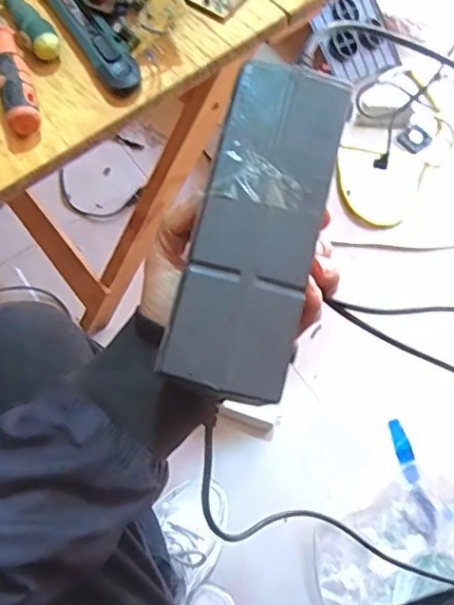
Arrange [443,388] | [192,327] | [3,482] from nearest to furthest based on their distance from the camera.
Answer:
[192,327], [3,482], [443,388]

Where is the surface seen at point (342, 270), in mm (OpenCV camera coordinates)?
(198, -56, 999)

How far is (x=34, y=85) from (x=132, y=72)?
75 millimetres

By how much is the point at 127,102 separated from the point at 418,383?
696 mm

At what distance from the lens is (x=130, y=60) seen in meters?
0.44

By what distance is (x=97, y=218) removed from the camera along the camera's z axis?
1018 mm

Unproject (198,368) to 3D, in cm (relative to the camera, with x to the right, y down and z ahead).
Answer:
(-1.4, 3.1, 27.3)

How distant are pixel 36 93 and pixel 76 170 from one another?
2.046ft

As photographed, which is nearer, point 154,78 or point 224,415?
point 154,78

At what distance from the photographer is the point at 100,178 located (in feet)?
3.44

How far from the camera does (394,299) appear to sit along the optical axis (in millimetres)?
993

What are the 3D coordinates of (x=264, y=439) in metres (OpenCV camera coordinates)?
(0.056, 0.207, 0.871)

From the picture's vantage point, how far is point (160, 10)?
17.35 inches

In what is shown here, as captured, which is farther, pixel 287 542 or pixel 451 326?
pixel 451 326

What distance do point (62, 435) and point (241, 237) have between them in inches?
6.31

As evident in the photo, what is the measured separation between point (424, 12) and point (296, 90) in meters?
1.06

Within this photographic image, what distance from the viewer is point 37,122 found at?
0.41 m

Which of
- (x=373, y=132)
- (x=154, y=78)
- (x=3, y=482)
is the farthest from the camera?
(x=373, y=132)

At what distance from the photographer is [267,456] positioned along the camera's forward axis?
0.87m

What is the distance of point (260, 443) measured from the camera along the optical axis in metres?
0.87

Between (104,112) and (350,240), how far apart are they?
26.52 inches

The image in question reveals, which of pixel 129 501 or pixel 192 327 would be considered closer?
pixel 192 327

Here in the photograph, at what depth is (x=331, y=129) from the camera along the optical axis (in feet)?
1.00
